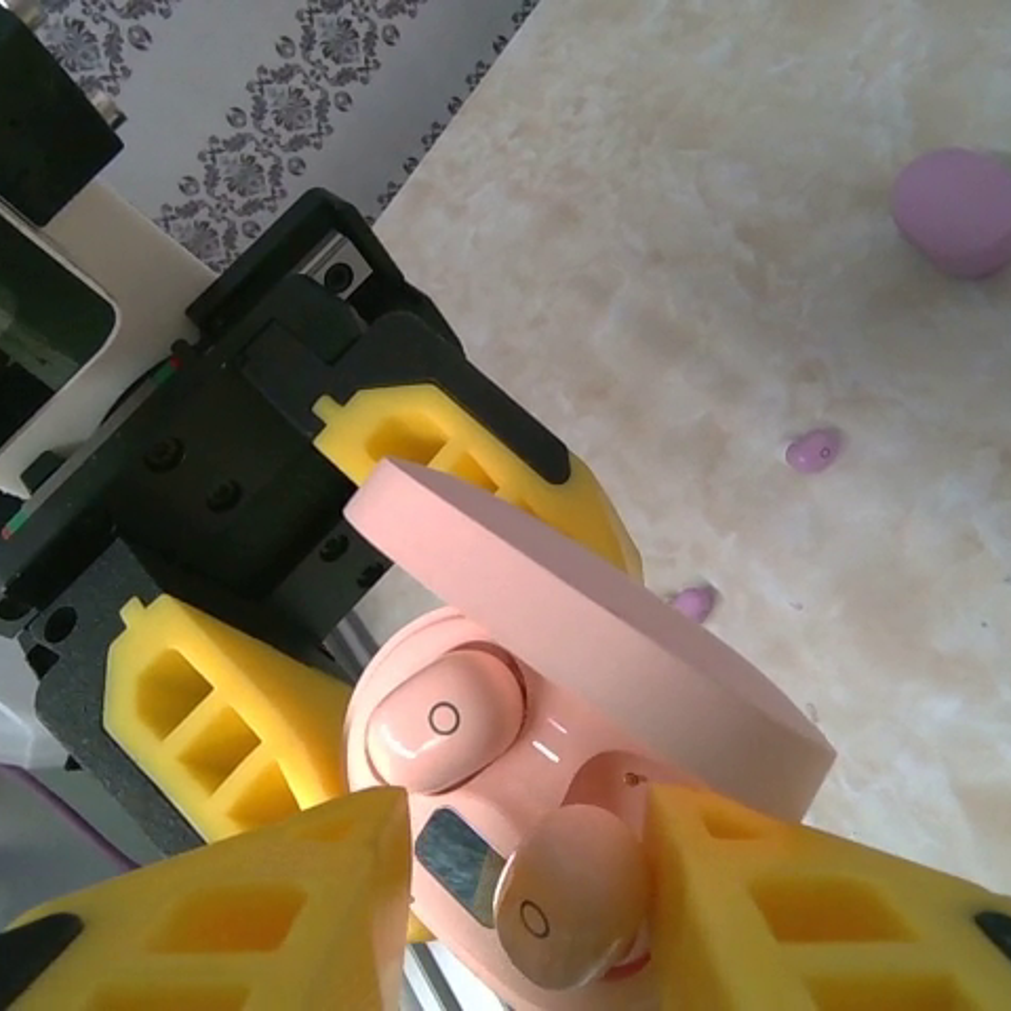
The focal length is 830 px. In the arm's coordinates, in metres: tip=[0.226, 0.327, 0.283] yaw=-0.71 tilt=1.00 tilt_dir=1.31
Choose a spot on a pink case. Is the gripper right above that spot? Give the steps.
Pink case: pixel (635, 696)
Where the gripper would land: (530, 827)
Offset right in the image ≈ 0.022 m
Offset up in the image ≈ 0.010 m
Image right, in the arm's axes = (cos(yaw), sin(yaw)) = (cos(-0.71), sin(-0.71)) = (0.758, -0.652)
Image up, in the arm's axes = (-sin(yaw), cos(yaw)) = (0.652, 0.758)
Move = offset right × image right + offset up × image up = 0.022 × (0.758, -0.652) + 0.010 × (0.652, 0.758) = (0.023, -0.007) m
New position = tip + move = (0.226, 0.327) + (0.023, -0.007) = (0.249, 0.320) m
Length of the move = √(0.023² + (-0.007)²) = 0.024 m
Lined up (within 0.02 m)? 0.024 ≥ 0.02, so no
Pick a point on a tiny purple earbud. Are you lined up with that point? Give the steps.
Tiny purple earbud: pixel (811, 453)
Where the gripper would land: (530, 827)
Offset right in the image ≈ -0.022 m (as if seen from straight overhead; perspective puts the point's pixel right of the landing spot)
Offset up in the image ≈ 0.165 m
Image right, in the arm's axes = (cos(yaw), sin(yaw)) = (cos(-0.71), sin(-0.71)) = (0.758, -0.652)
Image up, in the arm's axes = (-sin(yaw), cos(yaw)) = (0.652, 0.758)
Move = offset right × image right + offset up × image up = -0.022 × (0.758, -0.652) + 0.165 × (0.652, 0.758) = (0.091, 0.139) m
New position = tip + move = (0.226, 0.327) + (0.091, 0.139) = (0.317, 0.466) m
Length of the move = √(0.091² + 0.139²) = 0.166 m
Lined up (within 0.02 m)? 0.166 ≥ 0.02, so no
